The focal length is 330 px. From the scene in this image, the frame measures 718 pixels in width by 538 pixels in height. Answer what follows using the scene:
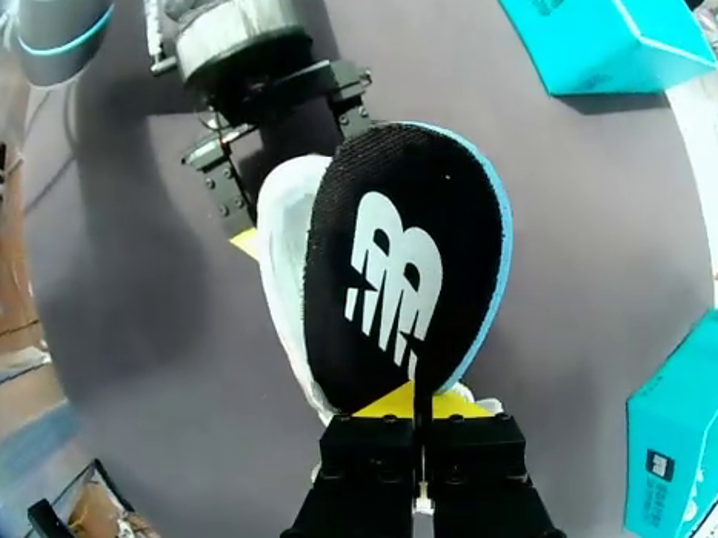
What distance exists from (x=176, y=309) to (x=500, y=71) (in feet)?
1.285

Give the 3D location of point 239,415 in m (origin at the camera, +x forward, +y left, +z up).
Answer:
(0.257, 0.113, -0.129)

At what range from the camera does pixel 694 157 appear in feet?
1.027

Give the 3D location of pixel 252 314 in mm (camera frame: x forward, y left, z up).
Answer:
(258, 89, -37)

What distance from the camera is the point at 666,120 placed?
0.997ft

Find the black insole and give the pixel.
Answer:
(403, 263)

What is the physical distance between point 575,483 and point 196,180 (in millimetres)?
566

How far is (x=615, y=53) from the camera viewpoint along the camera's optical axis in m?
0.171

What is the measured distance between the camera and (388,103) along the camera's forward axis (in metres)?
0.264

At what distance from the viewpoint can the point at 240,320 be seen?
0.257m

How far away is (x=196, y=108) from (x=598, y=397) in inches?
21.27

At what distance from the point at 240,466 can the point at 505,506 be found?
287mm

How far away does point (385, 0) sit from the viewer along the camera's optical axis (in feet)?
0.850

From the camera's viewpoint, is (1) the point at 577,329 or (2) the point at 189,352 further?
(1) the point at 577,329

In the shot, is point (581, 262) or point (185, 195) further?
point (581, 262)

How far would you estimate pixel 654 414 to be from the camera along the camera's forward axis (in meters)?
0.249

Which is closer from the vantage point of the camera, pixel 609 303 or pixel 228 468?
pixel 228 468

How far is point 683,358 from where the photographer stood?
0.283 metres
